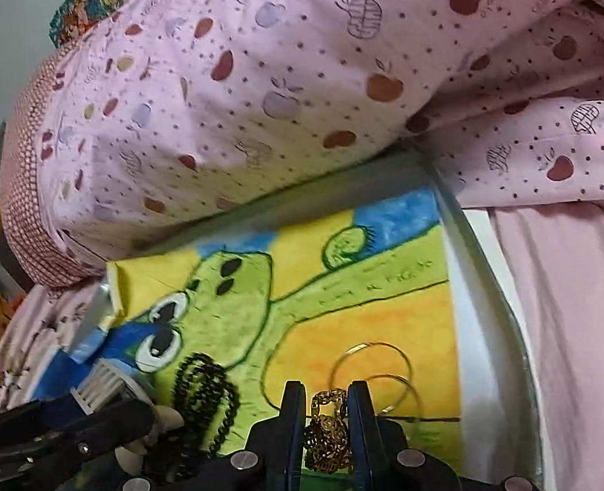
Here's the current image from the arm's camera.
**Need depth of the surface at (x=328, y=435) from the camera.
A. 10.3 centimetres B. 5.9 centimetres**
A

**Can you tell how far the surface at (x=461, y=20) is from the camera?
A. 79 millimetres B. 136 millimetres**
B

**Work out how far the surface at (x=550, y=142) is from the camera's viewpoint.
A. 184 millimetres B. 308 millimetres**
A

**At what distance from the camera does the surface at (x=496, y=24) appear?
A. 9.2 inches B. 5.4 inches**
B

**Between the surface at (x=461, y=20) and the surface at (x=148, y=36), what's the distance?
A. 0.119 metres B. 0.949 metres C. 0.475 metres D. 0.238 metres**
D

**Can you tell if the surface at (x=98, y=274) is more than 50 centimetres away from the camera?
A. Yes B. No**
B

